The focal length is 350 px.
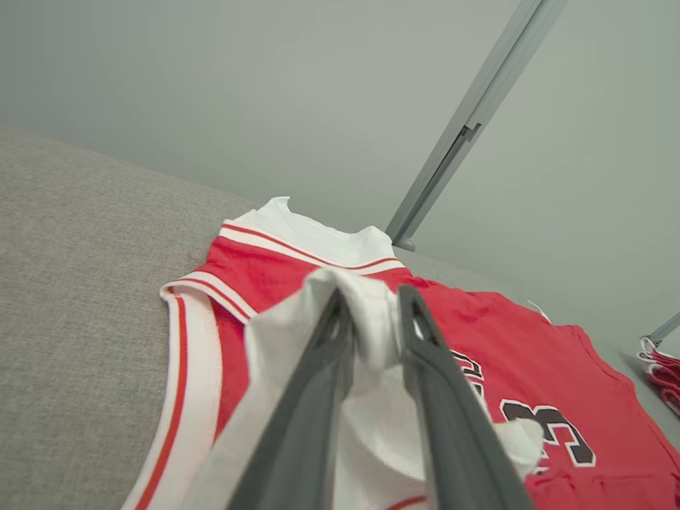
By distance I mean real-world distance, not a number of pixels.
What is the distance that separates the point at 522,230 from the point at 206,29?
0.678 metres

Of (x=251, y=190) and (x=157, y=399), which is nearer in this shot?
(x=157, y=399)

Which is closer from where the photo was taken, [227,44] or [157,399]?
[157,399]

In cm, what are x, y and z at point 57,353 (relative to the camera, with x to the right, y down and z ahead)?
(-12.0, 4.2, 15.8)

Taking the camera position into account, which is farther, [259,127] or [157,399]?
[259,127]

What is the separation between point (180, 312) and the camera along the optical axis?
0.194 m

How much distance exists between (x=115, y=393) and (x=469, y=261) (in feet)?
2.427

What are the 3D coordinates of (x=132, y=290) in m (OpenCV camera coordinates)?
(-0.111, 0.019, 0.200)

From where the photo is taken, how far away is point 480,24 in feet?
1.659

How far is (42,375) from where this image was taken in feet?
0.487

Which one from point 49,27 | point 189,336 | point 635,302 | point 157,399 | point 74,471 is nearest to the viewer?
point 74,471

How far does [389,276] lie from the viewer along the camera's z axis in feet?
0.974

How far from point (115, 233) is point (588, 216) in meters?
0.857

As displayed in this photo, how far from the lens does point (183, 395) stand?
162 millimetres

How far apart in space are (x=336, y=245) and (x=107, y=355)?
20.5 cm

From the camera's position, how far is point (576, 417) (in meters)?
0.250

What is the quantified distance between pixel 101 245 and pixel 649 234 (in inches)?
41.67

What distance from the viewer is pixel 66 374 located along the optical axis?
0.152 m

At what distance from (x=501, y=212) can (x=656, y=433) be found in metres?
0.503

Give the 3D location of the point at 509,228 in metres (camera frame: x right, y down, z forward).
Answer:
(0.374, -0.059, 0.731)

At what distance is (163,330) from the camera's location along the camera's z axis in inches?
7.36

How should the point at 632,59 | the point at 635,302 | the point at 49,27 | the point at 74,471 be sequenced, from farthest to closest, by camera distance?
the point at 635,302, the point at 632,59, the point at 49,27, the point at 74,471

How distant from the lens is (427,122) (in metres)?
0.586
